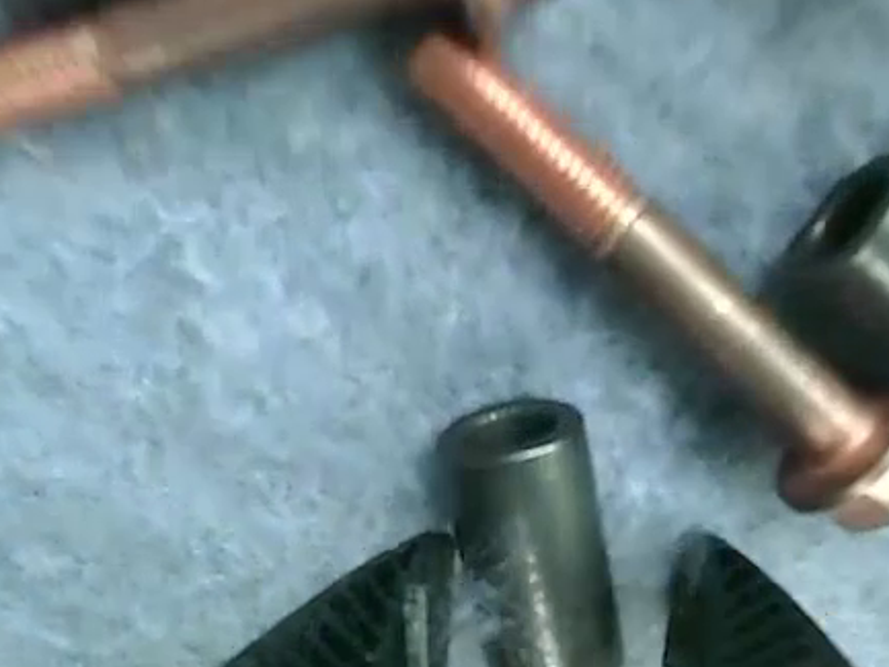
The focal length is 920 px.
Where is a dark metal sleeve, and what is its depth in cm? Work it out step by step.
Location: (518, 462)
Edges: (467, 566), (601, 539)
Size in pixels = sqrt((601 - 467)^2 + (566 - 539)^2) = 137 px
Real size: about 1.6 cm
Depth = focal length * real size / size in pixels = 920 * 1.6 / 137 = 10.7 cm
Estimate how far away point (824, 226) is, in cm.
10.5
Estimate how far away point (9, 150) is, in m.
0.107
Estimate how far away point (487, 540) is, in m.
0.107
